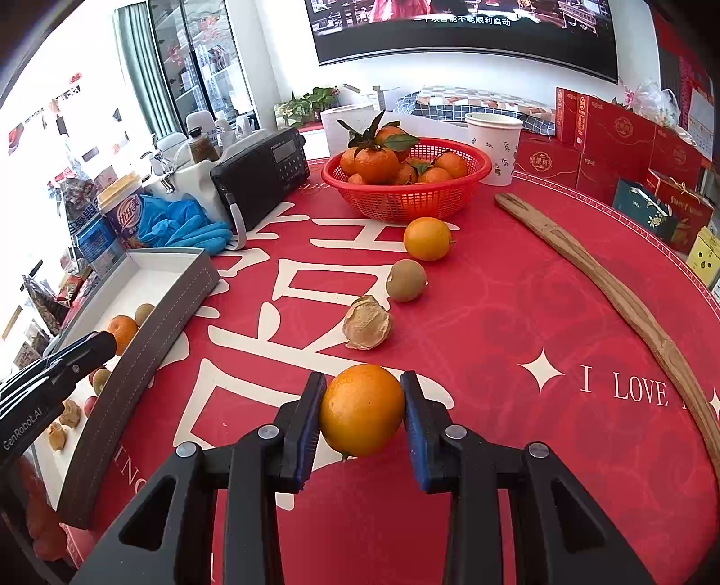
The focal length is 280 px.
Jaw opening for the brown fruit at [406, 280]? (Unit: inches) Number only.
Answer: 1.0
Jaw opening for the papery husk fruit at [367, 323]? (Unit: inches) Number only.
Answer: 1.1
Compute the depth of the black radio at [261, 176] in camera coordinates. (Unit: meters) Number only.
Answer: 0.290
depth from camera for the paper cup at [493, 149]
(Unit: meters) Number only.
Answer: 0.251
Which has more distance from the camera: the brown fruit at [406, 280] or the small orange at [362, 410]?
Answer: brown fruit
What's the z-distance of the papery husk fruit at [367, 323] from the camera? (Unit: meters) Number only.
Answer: 0.151
